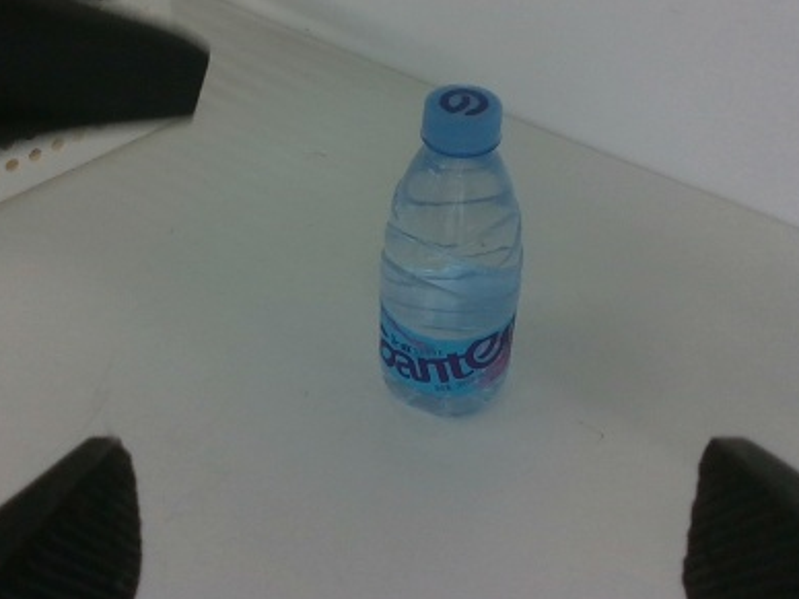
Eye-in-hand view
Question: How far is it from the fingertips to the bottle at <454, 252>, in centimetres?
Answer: 25.4

